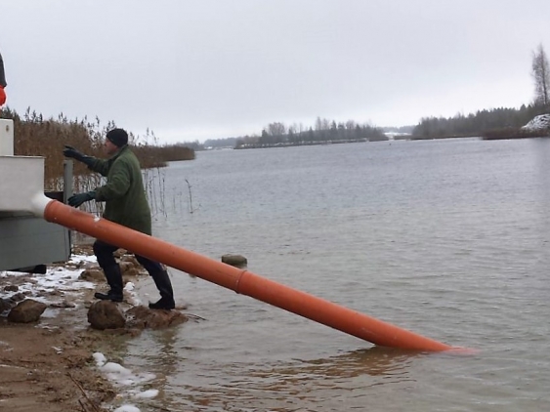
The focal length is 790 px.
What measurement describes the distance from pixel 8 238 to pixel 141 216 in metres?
1.61

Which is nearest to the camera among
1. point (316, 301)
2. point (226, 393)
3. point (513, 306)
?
point (226, 393)

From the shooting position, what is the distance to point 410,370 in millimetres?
7087

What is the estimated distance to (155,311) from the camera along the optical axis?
29.3ft

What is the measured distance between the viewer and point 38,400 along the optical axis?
5.46m

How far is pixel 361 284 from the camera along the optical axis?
11.8 meters

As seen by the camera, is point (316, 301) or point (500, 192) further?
point (500, 192)

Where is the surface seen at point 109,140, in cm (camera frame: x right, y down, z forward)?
(-190, -76, 891)

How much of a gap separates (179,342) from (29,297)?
2734 mm

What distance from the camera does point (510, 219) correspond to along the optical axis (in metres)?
19.7

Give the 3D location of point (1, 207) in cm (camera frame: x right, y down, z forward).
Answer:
(-263, 1, 737)

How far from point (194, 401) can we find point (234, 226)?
14940 mm

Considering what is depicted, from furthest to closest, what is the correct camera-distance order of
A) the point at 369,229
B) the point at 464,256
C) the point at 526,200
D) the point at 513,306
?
the point at 526,200, the point at 369,229, the point at 464,256, the point at 513,306

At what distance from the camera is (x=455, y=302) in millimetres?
10212

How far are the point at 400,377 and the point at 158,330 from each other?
2.95 meters

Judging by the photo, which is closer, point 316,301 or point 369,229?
point 316,301

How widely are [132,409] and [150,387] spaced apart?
70 cm

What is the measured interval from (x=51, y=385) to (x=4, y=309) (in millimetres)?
3278

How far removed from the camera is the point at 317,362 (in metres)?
7.39

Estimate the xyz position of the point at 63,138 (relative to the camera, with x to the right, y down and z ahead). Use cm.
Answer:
(-504, -163, 1846)

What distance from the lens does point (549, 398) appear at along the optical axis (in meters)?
6.38

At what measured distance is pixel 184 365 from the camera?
23.8ft

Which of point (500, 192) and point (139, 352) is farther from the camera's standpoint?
point (500, 192)
